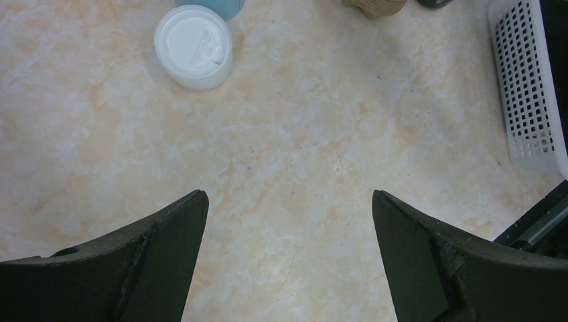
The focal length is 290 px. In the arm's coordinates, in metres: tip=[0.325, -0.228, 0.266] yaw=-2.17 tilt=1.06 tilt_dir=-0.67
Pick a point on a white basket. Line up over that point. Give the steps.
White basket: at (537, 147)
Where the gripper would land: (264, 209)
Error right in the image ≈ 0.373 m
Error up in the image ≈ 0.083 m
Image right, in the arm's axes = (cos(yaw), sin(yaw)) = (cos(-2.17), sin(-2.17)) = (-0.564, -0.826)
Image up, in the arm's axes = (-sin(yaw), cos(yaw)) = (0.826, -0.564)
Move = error right × image right + error up × image up = 0.373 × (-0.564, -0.826) + 0.083 × (0.826, -0.564) = (-0.142, -0.355) m
New position = tip + move = (0.325, -0.228) + (-0.142, -0.355) = (0.183, -0.583) m
Distance to move = √((-0.142)² + (-0.355)²) = 0.382 m
Lined up before moving (within 0.02 m)? 0.382 ≥ 0.02, so no
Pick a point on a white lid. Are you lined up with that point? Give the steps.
White lid: at (192, 36)
Where the gripper would land: (264, 209)
Error right in the image ≈ -0.096 m
Error up in the image ≈ 0.207 m
Image right, in the arm's axes = (cos(yaw), sin(yaw)) = (cos(-2.17), sin(-2.17)) = (-0.564, -0.826)
Image up, in the arm's axes = (-sin(yaw), cos(yaw)) = (0.826, -0.564)
Move = error right × image right + error up × image up = -0.096 × (-0.564, -0.826) + 0.207 × (0.826, -0.564) = (0.225, -0.037) m
New position = tip + move = (0.325, -0.228) + (0.225, -0.037) = (0.550, -0.265) m
Distance to move = √(0.225² + (-0.037)²) = 0.228 m
Lined up (within 0.02 m)? 0.228 ≥ 0.02, so no
